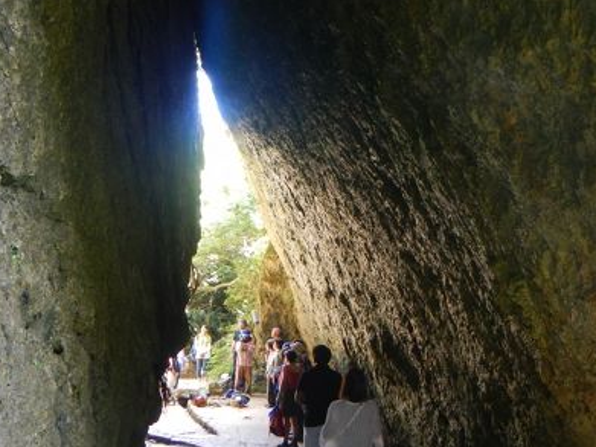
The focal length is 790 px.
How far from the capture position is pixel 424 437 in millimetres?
8099

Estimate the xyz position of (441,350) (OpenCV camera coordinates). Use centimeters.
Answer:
(127, 112, 700)

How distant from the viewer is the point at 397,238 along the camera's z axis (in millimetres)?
6650

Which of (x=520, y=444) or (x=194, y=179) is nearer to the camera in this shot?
(x=520, y=444)

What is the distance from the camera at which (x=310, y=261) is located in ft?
35.0

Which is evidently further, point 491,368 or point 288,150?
point 288,150

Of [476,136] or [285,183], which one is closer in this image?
[476,136]

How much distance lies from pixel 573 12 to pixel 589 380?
1998 millimetres

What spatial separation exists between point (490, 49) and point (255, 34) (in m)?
3.50

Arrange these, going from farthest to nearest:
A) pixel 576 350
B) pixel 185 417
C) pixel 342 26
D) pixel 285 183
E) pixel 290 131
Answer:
1. pixel 185 417
2. pixel 285 183
3. pixel 290 131
4. pixel 342 26
5. pixel 576 350

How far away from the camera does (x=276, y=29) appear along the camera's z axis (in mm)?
6414

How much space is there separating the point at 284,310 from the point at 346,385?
1020 centimetres

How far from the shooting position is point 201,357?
21447 mm

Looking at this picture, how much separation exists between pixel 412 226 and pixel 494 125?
6.93 ft

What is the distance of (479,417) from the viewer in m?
6.52

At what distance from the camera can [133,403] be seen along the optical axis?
5563mm

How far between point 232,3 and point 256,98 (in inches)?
39.8

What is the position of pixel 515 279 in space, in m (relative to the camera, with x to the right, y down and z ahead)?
(1.27, 0.33, 4.61)

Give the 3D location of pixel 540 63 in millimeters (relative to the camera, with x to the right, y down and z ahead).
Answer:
(1128, -745, 3672)

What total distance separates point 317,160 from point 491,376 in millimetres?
2521

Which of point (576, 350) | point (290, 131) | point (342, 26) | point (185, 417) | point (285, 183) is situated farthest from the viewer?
point (185, 417)

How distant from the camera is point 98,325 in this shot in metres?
4.19

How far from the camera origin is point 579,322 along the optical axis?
412cm
